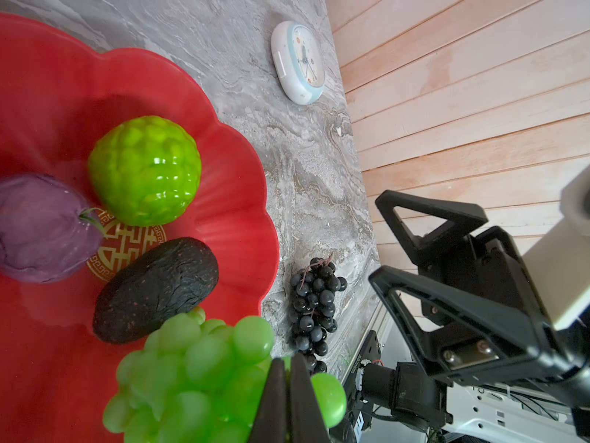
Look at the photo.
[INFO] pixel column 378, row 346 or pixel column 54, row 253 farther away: pixel column 378, row 346
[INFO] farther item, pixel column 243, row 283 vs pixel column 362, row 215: pixel column 362, row 215
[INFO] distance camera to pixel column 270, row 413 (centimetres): 6.5
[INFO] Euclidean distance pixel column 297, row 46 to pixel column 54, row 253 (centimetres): 35.7
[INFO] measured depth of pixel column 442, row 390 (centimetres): 38.9
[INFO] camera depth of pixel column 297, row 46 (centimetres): 35.3
